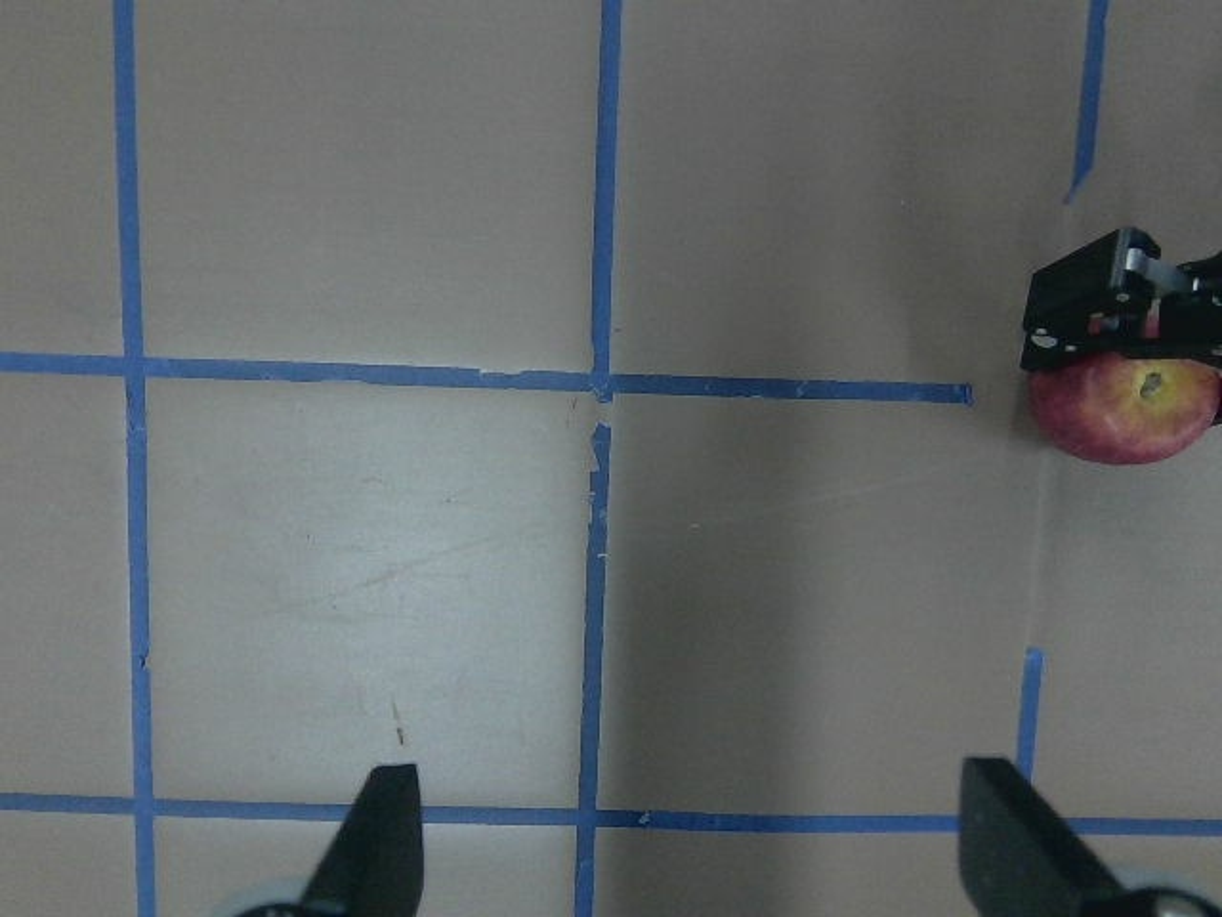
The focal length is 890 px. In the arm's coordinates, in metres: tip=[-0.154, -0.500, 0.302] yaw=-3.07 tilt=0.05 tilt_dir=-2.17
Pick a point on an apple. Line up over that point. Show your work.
Apple: at (1114, 409)
Spot straight below the gripper: (626, 527)
Error right in the picture ~ 0.221 m
Error up in the picture ~ 0.058 m
Picture right, in the arm's axes = (cos(yaw), sin(yaw)) = (cos(-3.07), sin(-3.07)) = (-0.997, -0.072)
Picture up, in the arm's axes = (-sin(yaw), cos(yaw)) = (0.072, -0.997)
Move = error right * picture right + error up * picture up = 0.221 * (-0.997, -0.072) + 0.058 * (0.072, -0.997) = (-0.216, -0.074) m
Goal = tip + move = (-0.154, -0.500) + (-0.216, -0.074) = (-0.370, -0.574) m
Length of the move = sqrt((-0.216)**2 + (-0.074)**2) = 0.228 m
Lined up already (within 0.02 m)? 0.228 >= 0.02, so no
